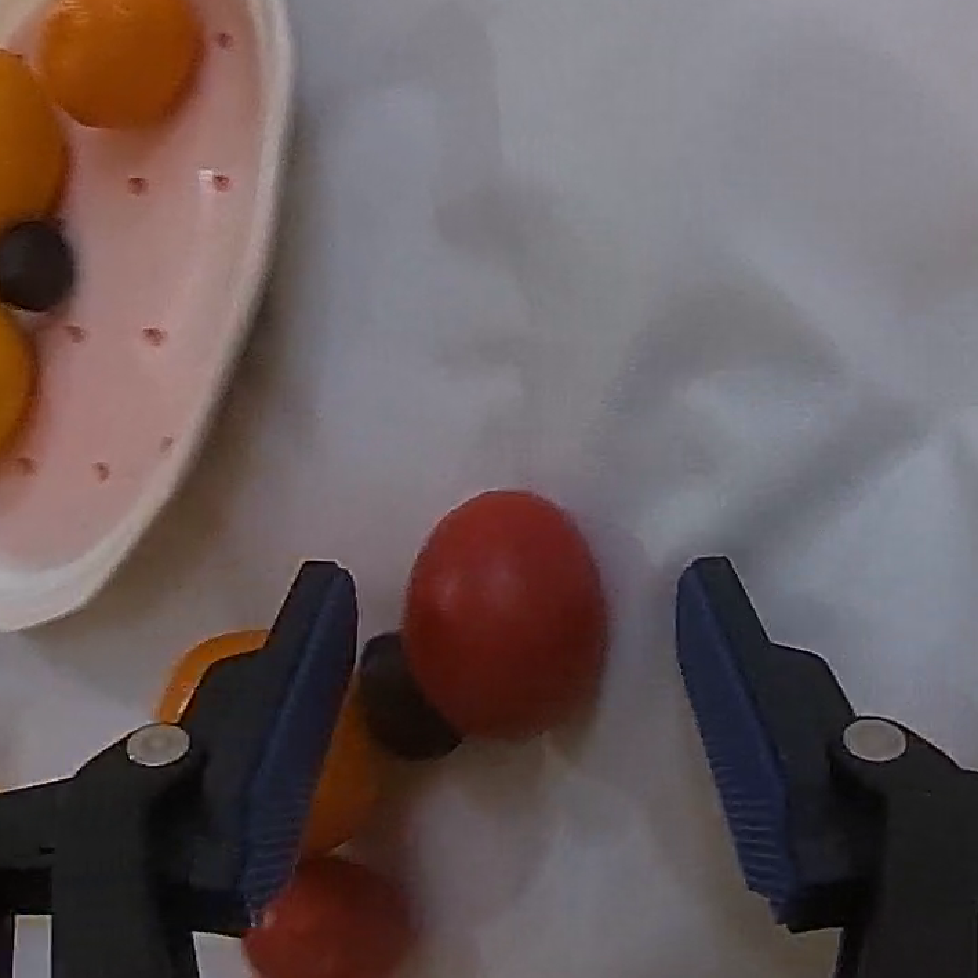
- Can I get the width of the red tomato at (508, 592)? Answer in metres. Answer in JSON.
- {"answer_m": 0.031}
